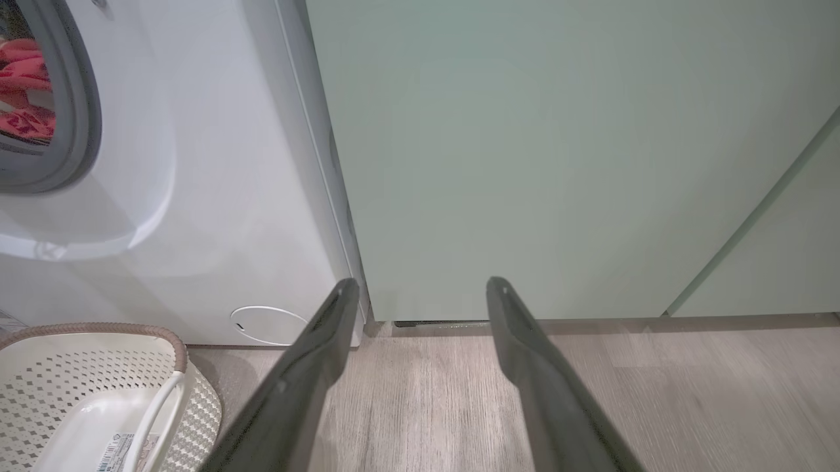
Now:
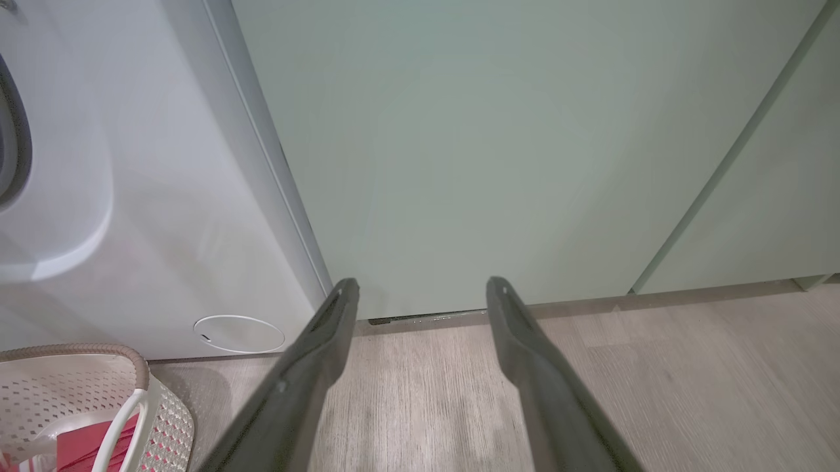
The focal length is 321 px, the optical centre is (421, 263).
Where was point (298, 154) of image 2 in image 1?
[350, 156]
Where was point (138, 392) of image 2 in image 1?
[176, 374]
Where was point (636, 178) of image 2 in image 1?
[682, 198]
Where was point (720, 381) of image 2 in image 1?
[753, 412]
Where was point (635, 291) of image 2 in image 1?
[669, 313]
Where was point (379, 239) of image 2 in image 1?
[417, 243]
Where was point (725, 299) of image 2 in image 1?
[762, 329]
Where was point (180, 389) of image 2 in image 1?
[211, 374]
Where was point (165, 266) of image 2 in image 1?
[212, 255]
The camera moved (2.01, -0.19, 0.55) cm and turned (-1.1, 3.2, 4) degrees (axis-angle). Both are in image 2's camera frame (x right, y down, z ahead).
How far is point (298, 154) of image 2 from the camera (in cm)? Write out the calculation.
Same point in image 1: (350, 156)
Lens distortion: small
Corrected for the turn = (350, 156) rotated by (1.1, -3.2, -4) degrees = (323, 153)
Parallax in x = 323 − 298 = 25 px
Pixels from centre = 323 − 421 = -98 px
Depth = (focal length × move right − pixels from centre × move ahead) ÷ parallax = (321 × 2.01 − (-98) × 0.55) ÷ 25 = (645.21 − (-53.9)) ÷ 25 = 699.11 ÷ 25 = 28.0 cm
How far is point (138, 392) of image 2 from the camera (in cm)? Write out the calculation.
Same point in image 1: (176, 374)
Lens distortion: too large to triangulate
Estimated depth ≈ 33.7 cm
